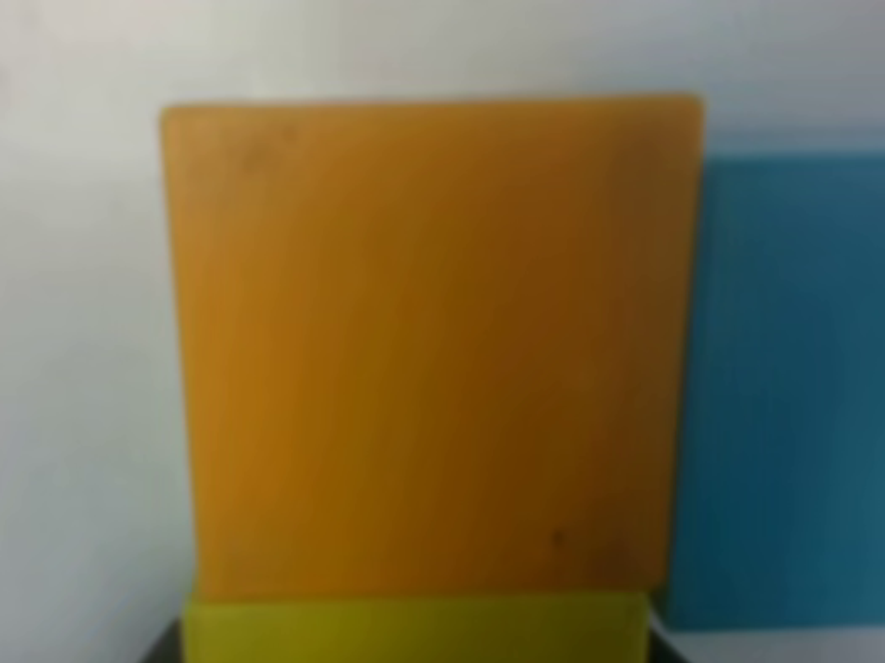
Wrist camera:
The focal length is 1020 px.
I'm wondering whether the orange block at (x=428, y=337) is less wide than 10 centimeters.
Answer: yes
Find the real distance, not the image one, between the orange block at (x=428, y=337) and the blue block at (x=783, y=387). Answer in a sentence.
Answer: A straight line from the orange block at (x=428, y=337) to the blue block at (x=783, y=387) would be 3.7 centimeters long.
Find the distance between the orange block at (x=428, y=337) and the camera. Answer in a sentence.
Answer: From the viewpoint of this photo, the orange block at (x=428, y=337) is 9.7 centimeters away.
